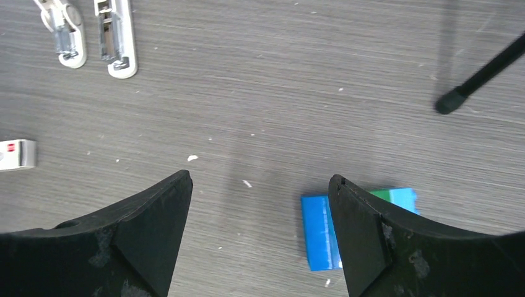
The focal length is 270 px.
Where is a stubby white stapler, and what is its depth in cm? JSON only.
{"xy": [60, 15], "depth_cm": 28.8}
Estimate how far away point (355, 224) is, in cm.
10.5
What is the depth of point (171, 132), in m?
0.29
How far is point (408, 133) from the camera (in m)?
0.27
